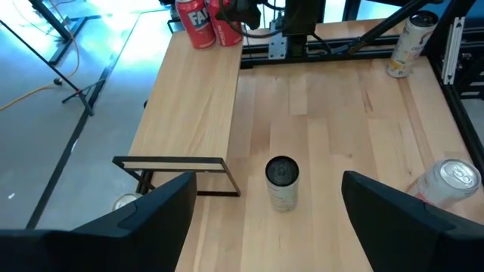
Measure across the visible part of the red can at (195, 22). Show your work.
Physical size ≈ 5.9 cm
Opposite edges: (184, 26), (208, 18)
Size in pixels = √((208 - 184)² + (26 - 18)²) = 25 px
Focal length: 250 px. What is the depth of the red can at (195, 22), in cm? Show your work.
Depth = focal length · physical size / size in pixels = 250 · 5.9 / 25 = 59.0 cm
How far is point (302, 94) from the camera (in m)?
0.66
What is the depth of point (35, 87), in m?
2.28
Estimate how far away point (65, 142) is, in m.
1.85
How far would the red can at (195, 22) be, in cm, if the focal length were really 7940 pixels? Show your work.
Depth = focal length · physical size / size in pixels = 7940 · 5.9 / 25 = 1873.8 cm
